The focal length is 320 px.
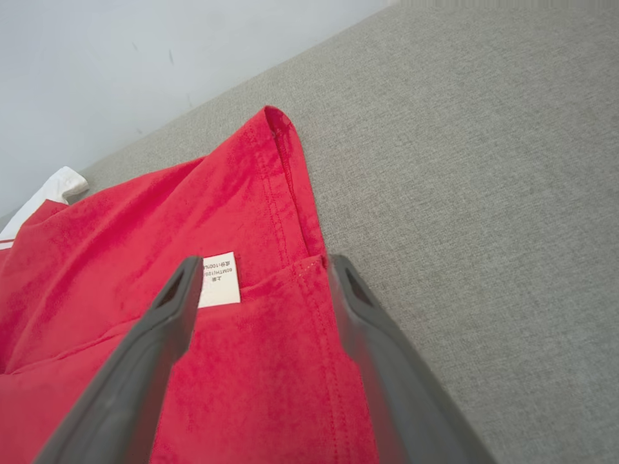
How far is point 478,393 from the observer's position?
0.445 ft

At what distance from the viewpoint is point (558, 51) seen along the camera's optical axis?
21.3cm

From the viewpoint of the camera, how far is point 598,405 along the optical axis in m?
0.125

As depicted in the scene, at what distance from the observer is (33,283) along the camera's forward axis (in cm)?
22.8

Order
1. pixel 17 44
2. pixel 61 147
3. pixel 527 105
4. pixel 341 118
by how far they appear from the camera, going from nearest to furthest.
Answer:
pixel 527 105, pixel 341 118, pixel 17 44, pixel 61 147

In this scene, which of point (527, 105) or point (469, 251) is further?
point (527, 105)

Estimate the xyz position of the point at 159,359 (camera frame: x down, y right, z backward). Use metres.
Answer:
(0.030, -0.035, -0.070)

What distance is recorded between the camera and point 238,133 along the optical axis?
0.727ft

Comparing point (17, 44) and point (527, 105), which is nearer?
point (527, 105)

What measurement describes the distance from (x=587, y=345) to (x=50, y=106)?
63.5 cm

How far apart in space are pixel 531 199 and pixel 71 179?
1.260 ft

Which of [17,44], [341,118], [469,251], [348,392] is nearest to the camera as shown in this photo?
[348,392]

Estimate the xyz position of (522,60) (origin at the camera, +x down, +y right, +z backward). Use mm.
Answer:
(-113, 140, -217)

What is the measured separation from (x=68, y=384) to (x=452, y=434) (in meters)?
0.215

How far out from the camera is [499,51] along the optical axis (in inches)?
9.00

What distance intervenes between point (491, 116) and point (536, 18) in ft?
0.369

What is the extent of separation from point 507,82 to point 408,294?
156mm

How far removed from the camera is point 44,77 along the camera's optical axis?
0.402 meters

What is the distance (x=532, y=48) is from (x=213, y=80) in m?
0.408

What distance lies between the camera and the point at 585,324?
0.137 meters

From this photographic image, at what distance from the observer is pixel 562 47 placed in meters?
0.215

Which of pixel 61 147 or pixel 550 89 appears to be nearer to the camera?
pixel 550 89

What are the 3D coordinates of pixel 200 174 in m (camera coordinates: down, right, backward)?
(-0.042, -0.080, -0.225)
